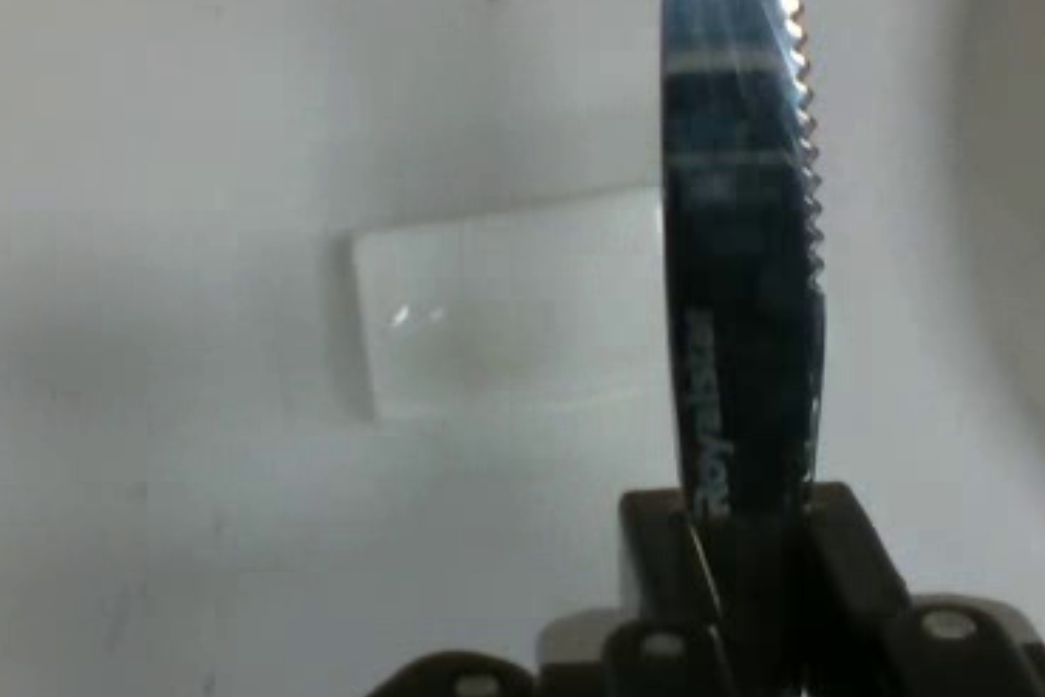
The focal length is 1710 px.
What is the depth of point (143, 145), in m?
0.292
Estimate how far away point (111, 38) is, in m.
0.291
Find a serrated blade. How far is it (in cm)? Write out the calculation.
Pixel: (743, 304)
Edges: (665, 126), (812, 119)
Span in the image = √((812 − 665)² + (126 − 119)²) = 147 px
True span ≈ 1.4 cm
Distance from the camera = focal length × true span ÷ span in the image = 1710 × 1.4 ÷ 147 = 16.3 cm
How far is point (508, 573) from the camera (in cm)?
28.6
